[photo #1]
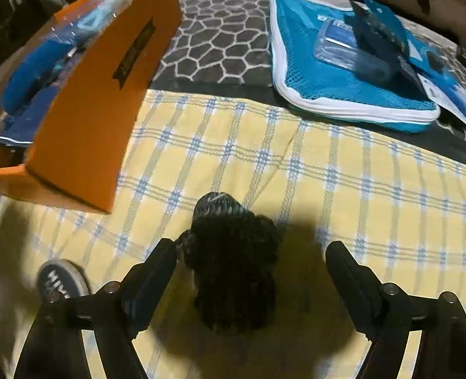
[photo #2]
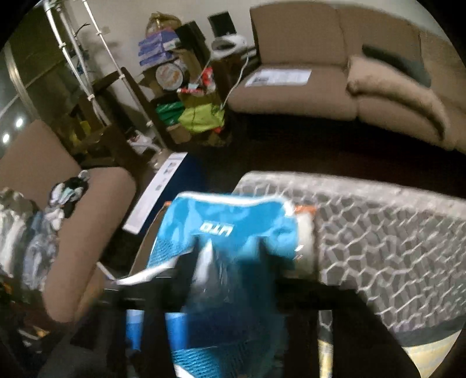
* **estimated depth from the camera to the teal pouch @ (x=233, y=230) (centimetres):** 19.3
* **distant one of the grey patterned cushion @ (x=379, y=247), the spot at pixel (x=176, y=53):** spot at pixel (x=176, y=53)
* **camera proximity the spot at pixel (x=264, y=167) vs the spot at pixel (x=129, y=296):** spot at pixel (x=129, y=296)
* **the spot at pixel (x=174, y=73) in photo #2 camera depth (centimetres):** 106.1
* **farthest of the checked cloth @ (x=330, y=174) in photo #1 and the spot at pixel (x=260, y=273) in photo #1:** checked cloth @ (x=330, y=174) in photo #1
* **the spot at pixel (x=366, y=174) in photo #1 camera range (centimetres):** 15.4
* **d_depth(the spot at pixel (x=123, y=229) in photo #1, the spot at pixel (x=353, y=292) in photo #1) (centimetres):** 8.9
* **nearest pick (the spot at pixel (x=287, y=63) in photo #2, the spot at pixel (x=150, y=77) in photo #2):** spot at pixel (x=287, y=63) in photo #2
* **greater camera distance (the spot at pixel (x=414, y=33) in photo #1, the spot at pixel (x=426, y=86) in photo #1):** spot at pixel (x=414, y=33) in photo #1
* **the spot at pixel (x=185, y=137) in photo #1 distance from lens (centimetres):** 18.2
